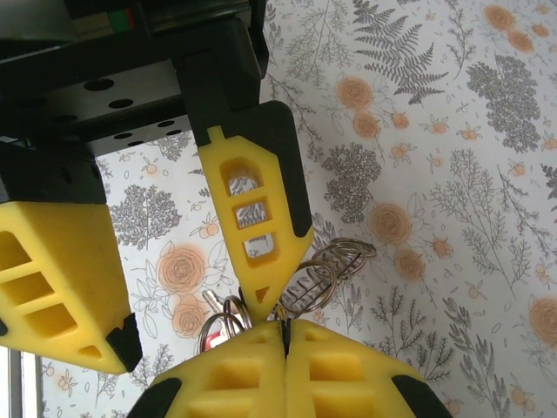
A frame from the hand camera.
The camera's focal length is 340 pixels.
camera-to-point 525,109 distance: 386 mm
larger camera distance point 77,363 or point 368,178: point 368,178
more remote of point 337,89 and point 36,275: point 337,89
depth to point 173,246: 294 mm
